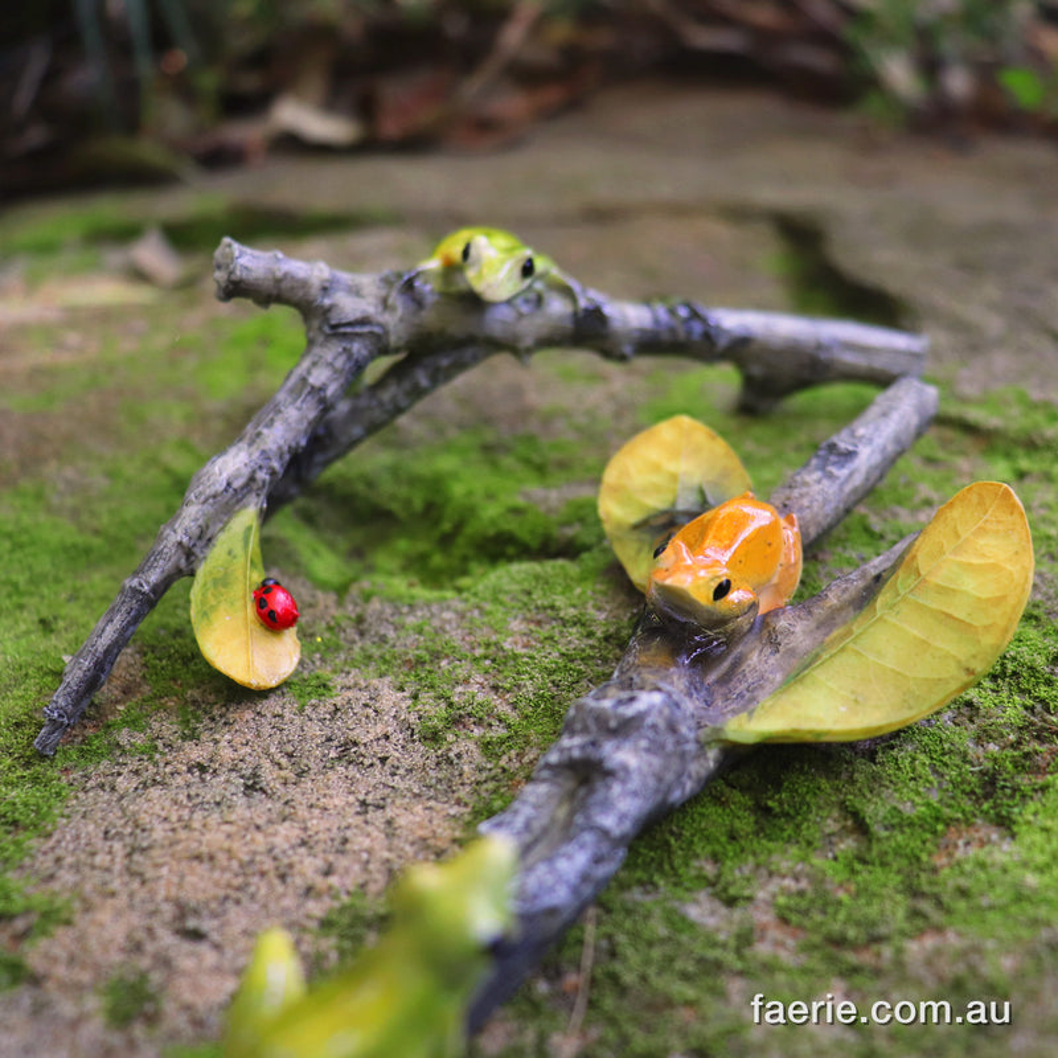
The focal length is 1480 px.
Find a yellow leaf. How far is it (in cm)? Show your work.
Pixel: (913, 630)
Opposite edges: (730, 741), (1026, 524)
Size in pixels = √((1026 − 730)² + (741 − 524)²) = 367 px
Real size ≈ 4.1 cm
Distance from the camera = focal length × real size ÷ size in pixels = 1480 × 4.1 ÷ 367 = 16.5 cm
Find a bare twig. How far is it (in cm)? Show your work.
Pixel: (425, 365)
Opposite edges: (74, 656), (921, 339)
Size in pixels = √((921 − 74)² + (656 − 339)²) = 904 px
Real size ≈ 12.5 cm
Distance from the camera = focal length × real size ÷ size in pixels = 1480 × 12.5 ÷ 904 = 20.5 cm
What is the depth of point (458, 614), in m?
0.20
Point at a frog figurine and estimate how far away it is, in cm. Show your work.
Pixel: (493, 266)
Opposite edges: (423, 261), (582, 287)
Size in pixels = √((582 − 423)² + (287 − 261)²) = 161 px
Real size ≈ 2.2 cm
Distance from the camera = focal length × real size ÷ size in pixels = 1480 × 2.2 ÷ 161 = 20.2 cm
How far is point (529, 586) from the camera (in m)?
0.20
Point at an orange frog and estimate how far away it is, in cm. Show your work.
Pixel: (728, 565)
Opposite edges: (648, 603), (799, 530)
Size in pixels = √((799 − 648)² + (603 − 530)²) = 168 px
Real size ≈ 2.0 cm
Distance from the camera = focal length × real size ÷ size in pixels = 1480 × 2.0 ÷ 168 = 17.6 cm
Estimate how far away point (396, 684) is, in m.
0.19
